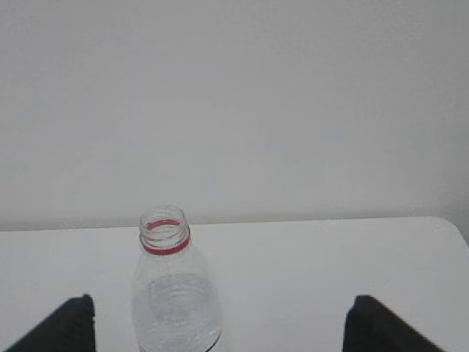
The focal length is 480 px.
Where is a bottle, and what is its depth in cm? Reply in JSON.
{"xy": [175, 306], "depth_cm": 31.7}
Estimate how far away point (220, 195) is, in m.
0.624
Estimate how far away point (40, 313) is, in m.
0.523
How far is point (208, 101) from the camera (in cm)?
54.0
